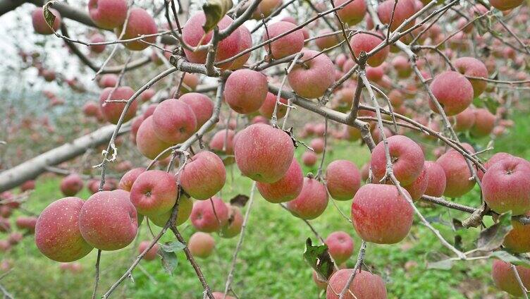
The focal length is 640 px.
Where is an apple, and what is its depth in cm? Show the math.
Position in the image: (61, 230)
Opposite edges: (60, 199), (63, 261)
Size in pixels = √((63 − 60)² + (261 − 199)²) = 62 px
Physical size ≈ 8.2 cm
Depth = focal length × physical size ÷ size in pixels = 640 × 8.2 ÷ 62 = 84.6 cm
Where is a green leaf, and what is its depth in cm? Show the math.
Position in the image: (318, 259)
Opposite edges: (306, 240), (330, 275)
Size in pixels = √((330 − 306)² + (275 − 240)²) = 42 px
Physical size ≈ 5.8 cm
Depth = focal length × physical size ÷ size in pixels = 640 × 5.8 ÷ 42 = 88.4 cm
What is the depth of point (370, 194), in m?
0.781
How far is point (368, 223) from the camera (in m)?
0.786
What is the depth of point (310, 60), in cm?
93.3
